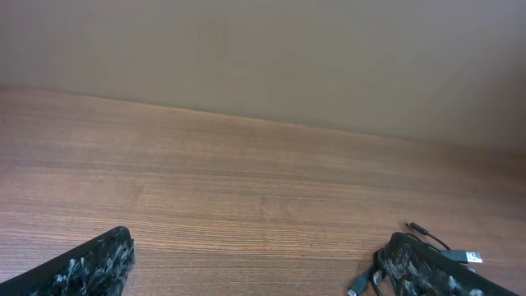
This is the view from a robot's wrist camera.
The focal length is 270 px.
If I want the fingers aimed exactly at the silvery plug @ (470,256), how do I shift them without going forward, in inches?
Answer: right: 9.6 inches; down: 7.1 inches
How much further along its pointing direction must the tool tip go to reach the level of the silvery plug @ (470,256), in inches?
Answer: 6.0 inches
